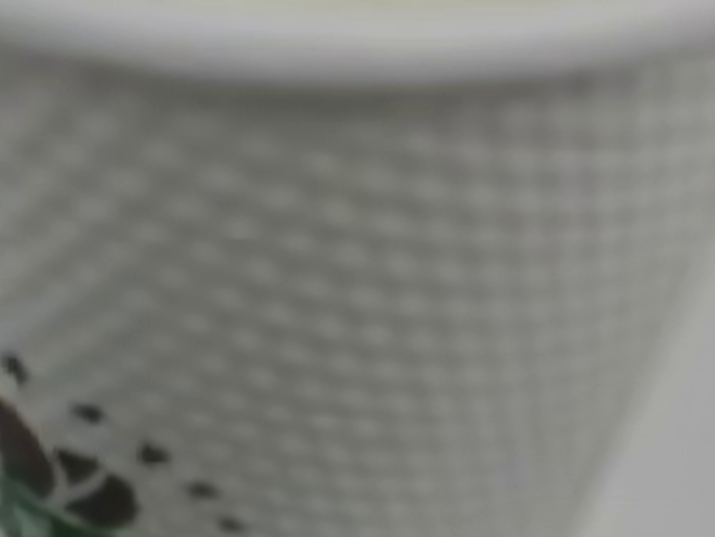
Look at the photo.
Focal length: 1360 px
which nearer pixel (107, 424) or pixel (708, 382): pixel (107, 424)
viewer distance to pixel (107, 488) (centimetres): 10.0
pixel (112, 201) z-depth (centimetres): 7.7
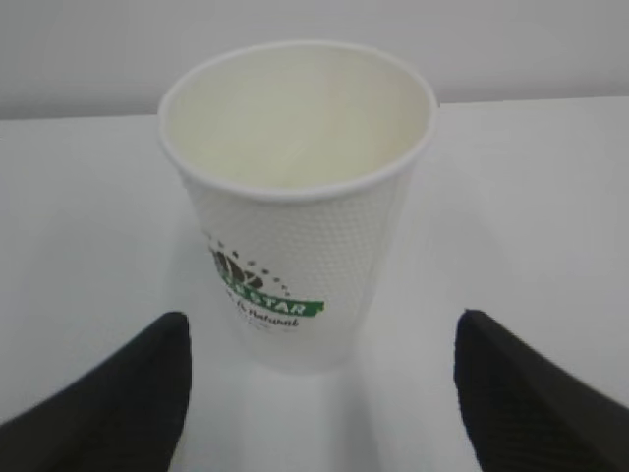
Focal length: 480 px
which nearer pixel (7, 124) or the paper cup seen at (295, 197): paper cup seen at (295, 197)
viewer distance to pixel (190, 217) (centimetres): 28.3
pixel (438, 268) z-depth (centimetres): 25.5
